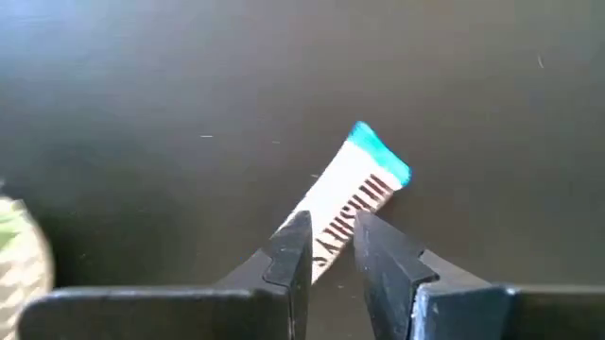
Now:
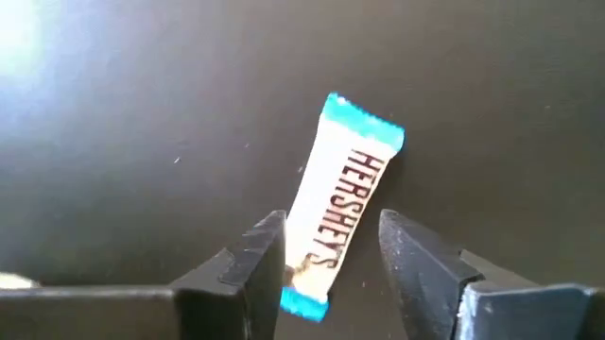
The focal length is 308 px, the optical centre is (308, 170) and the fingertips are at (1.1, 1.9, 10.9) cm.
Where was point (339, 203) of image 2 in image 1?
[346, 214]
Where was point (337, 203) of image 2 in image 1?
[345, 213]
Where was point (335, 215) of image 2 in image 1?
[340, 223]
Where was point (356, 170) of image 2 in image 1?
[369, 191]
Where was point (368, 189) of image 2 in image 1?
[373, 208]
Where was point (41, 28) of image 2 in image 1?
out of view
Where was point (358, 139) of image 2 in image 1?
[376, 166]
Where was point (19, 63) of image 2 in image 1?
out of view
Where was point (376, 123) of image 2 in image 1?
[391, 157]
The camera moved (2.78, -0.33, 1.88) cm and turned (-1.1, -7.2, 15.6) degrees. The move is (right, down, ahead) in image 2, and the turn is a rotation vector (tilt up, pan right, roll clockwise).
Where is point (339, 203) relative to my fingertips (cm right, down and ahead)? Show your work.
Match in image 1: (346, 214)
Lens distortion: small
Without the rotation = (346, 214) rotated by (1.1, 7.2, -15.6) degrees = (396, 192)
Parallax in x = 396 - 339 = 57 px
Pixels from centre = 396 - 308 = 88 px
Depth = (focal length × move right - pixels from centre × move ahead) / parallax = (308 × 2.78 - 88 × 1.88) / 57 = (856.24 - 165.44) / 57 = 690.8 / 57 = 12.1 cm
Right of the camera = (x - centre x) × depth / focal length = (339 - 308) × 12.1 / 308 = 1.2 cm
Down from the camera = (y - centre y) × depth / focal length = (203 - 170) × 12.1 / 308 = 1.3 cm
Offset = (right, down, depth) - fingertips = (1.2, 1.3, 12.1) - (1.1, 1.9, 10.9) = (0.1, -0.6, 1.2) cm
Between the fingers? maybe
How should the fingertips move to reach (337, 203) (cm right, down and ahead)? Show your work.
Match in image 1: (345, 213)
Lens distortion: small
Without the rotation = (345, 213) rotated by (1.1, 7.2, -15.6) degrees = (394, 191)
Parallax in x = 394 - 337 = 57 px
Pixels from centre = 394 - 308 = 86 px
Depth = (focal length × move right - pixels from centre × move ahead) / parallax = (308 × 2.78 - 86 × 1.88) / 57 = (856.24 - 161.68) / 57 = 694.56 / 57 = 12.2 cm
Right of the camera = (x - centre x) × depth / focal length = (337 - 308) × 12.2 / 308 = 1.1 cm
Down from the camera = (y - centre y) × depth / focal length = (203 - 170) × 12.2 / 308 = 1.3 cm
Offset = (right, down, depth) - fingertips = (1.1, 1.3, 12.2) - (1.1, 1.9, 10.9) = (0.0, -0.6, 1.3) cm
Between the fingers? maybe
